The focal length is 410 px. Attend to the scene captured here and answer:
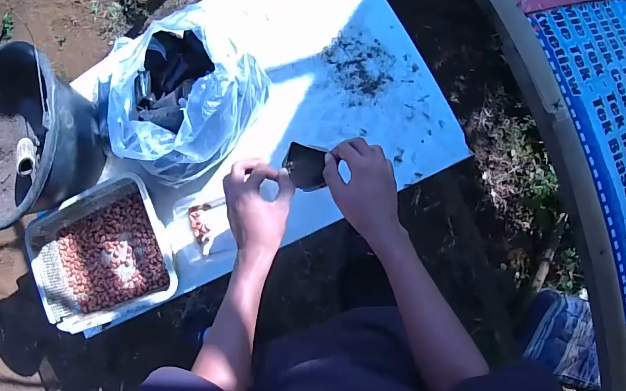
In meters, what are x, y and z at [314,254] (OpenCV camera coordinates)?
(0.004, 0.186, 1.287)

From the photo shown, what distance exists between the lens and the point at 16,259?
115.7cm

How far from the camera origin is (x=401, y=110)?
0.67 m

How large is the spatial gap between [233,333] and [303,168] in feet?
0.75

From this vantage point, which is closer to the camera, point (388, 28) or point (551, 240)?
point (388, 28)

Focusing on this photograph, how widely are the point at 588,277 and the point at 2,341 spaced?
1.77 m

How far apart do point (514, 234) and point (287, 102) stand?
3.298ft

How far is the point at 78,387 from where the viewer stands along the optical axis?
1.14m

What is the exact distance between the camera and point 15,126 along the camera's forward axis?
561 mm

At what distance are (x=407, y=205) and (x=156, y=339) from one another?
96.2 centimetres

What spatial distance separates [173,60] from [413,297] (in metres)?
0.49

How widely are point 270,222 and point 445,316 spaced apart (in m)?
0.23

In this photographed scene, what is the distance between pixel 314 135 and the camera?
67.4cm

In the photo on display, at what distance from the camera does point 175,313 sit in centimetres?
132.4

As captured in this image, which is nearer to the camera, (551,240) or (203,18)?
(203,18)

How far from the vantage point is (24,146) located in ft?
1.54

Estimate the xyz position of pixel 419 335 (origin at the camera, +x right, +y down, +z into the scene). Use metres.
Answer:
(0.120, 0.156, 0.426)

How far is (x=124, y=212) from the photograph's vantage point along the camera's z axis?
26.23 inches

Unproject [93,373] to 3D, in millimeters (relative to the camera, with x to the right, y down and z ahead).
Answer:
(-750, 598, 1147)

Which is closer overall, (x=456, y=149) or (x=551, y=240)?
(x=456, y=149)

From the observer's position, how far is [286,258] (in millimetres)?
1233
